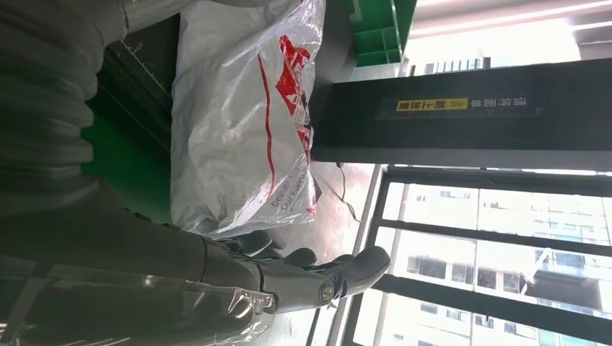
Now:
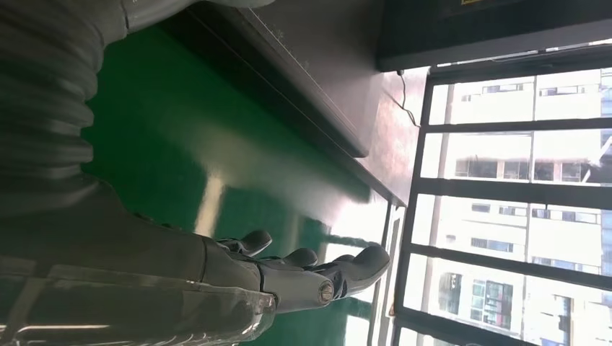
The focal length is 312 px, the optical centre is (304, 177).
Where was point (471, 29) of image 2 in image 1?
[400, 135]
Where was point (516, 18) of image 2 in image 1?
[441, 132]
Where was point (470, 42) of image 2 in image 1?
[397, 147]
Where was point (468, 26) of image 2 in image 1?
[397, 131]
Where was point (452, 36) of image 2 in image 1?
[381, 138]
